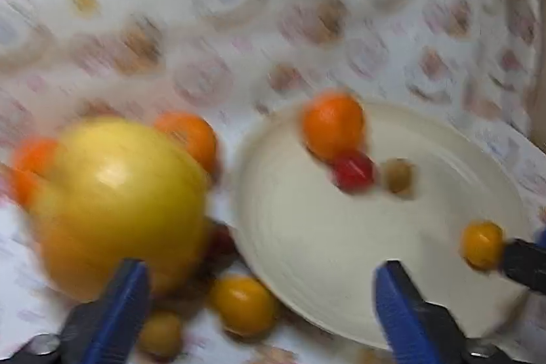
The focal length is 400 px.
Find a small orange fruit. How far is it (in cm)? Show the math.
Location: (331, 120)
Edges: (303, 138), (362, 110)
Span in pixels = √((362 - 303)² + (138 - 110)²) = 65 px
Physical span ≈ 4.4 cm
Distance from the camera = focal length · physical span / span in pixels = 400 · 4.4 / 65 = 27.1 cm
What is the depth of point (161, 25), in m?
0.224
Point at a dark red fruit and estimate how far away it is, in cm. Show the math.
Location: (353, 170)
Edges: (332, 175), (375, 169)
Span in pixels = √((375 - 332)² + (175 - 169)²) = 43 px
Physical span ≈ 2.8 cm
Distance from the camera = focal length · physical span / span in pixels = 400 · 2.8 / 43 = 26.0 cm
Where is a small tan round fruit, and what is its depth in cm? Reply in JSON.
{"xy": [160, 339], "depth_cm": 16.7}
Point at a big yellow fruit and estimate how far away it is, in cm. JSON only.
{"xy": [120, 191], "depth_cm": 15.1}
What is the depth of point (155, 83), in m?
0.244
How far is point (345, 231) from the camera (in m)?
0.237
